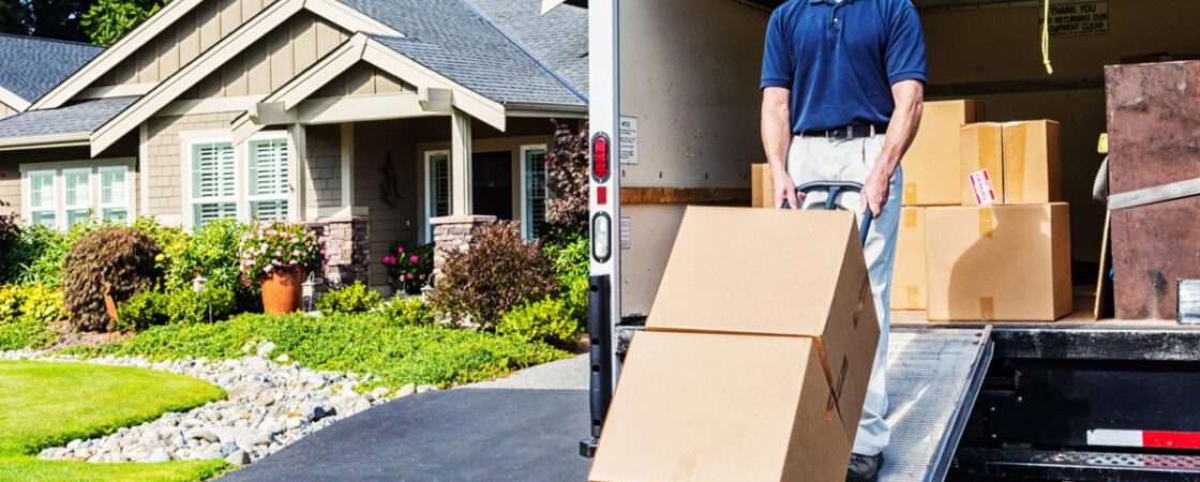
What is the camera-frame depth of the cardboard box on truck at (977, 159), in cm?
500.8
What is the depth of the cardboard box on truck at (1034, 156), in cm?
492.6
